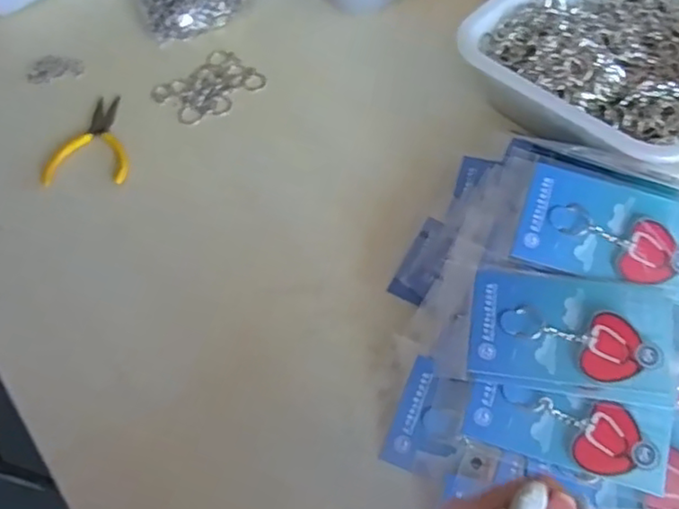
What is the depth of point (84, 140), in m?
0.630
